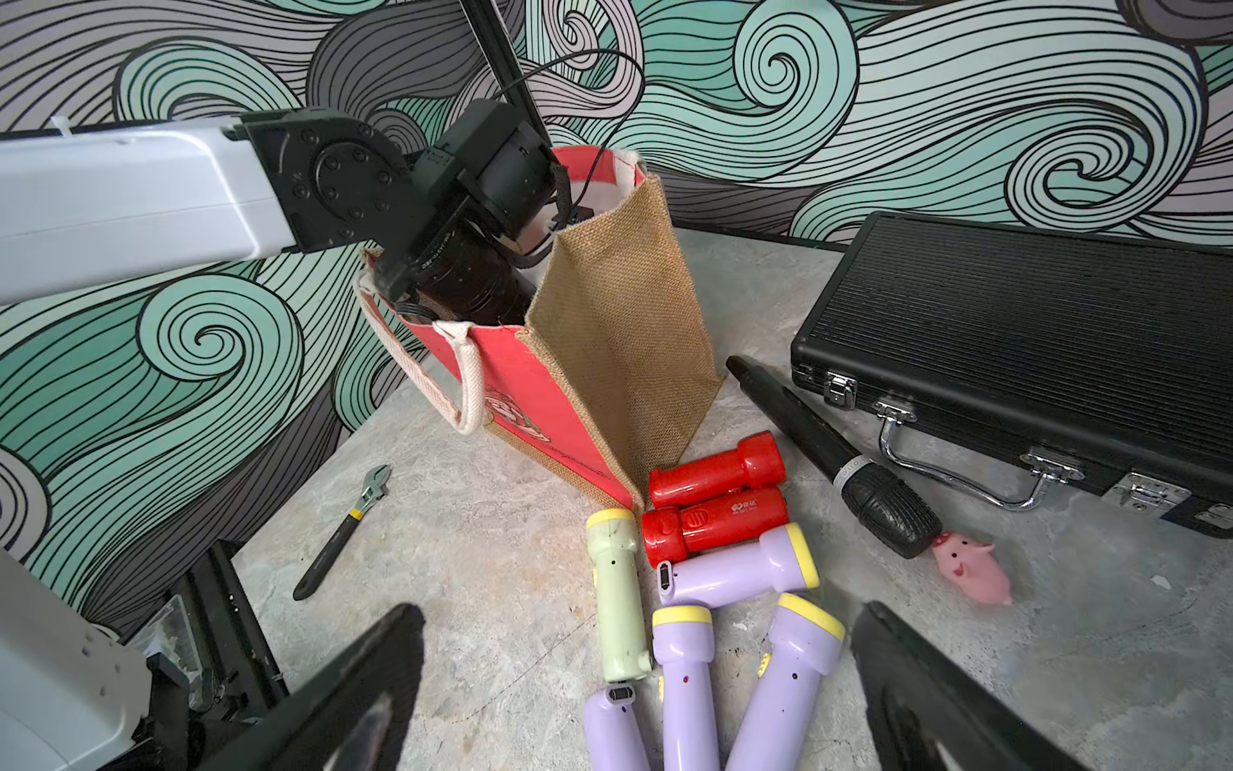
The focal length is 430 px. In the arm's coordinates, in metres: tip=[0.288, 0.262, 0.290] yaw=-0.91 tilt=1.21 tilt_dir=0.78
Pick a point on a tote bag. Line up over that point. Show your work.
Tote bag: at (602, 345)
Spot straight below the gripper: (744, 740)
Error right in the picture ≈ -0.064 m
Error up in the picture ≈ 0.231 m
Picture right, in the arm's axes = (cos(yaw), sin(yaw)) = (cos(-0.91), sin(-0.91)) = (0.614, -0.790)
Picture up, in the arm's axes = (-sin(yaw), cos(yaw)) = (0.790, 0.614)
Move = error right × picture right + error up × picture up = -0.064 × (0.614, -0.790) + 0.231 × (0.790, 0.614) = (0.143, 0.192) m
New position = tip + move = (0.288, 0.262) + (0.143, 0.192) = (0.431, 0.454) m
Distance to move = √(0.143² + 0.192²) = 0.239 m
Already lined up (within 0.02 m)? 0.239 ≥ 0.02, so no
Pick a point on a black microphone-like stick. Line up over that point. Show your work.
Black microphone-like stick: at (833, 453)
Spot straight below the gripper: (744, 740)
Error right in the picture ≈ 0.104 m
Error up in the picture ≈ 0.176 m
Picture right, in the arm's axes = (cos(yaw), sin(yaw)) = (cos(-0.91), sin(-0.91)) = (0.614, -0.790)
Picture up, in the arm's axes = (-sin(yaw), cos(yaw)) = (0.790, 0.614)
Move = error right × picture right + error up × picture up = 0.104 × (0.614, -0.790) + 0.176 × (0.790, 0.614) = (0.203, 0.026) m
New position = tip + move = (0.288, 0.262) + (0.203, 0.026) = (0.491, 0.288) m
Distance to move = √(0.203² + 0.026²) = 0.205 m
Already lined up (within 0.02 m)? 0.205 ≥ 0.02, so no
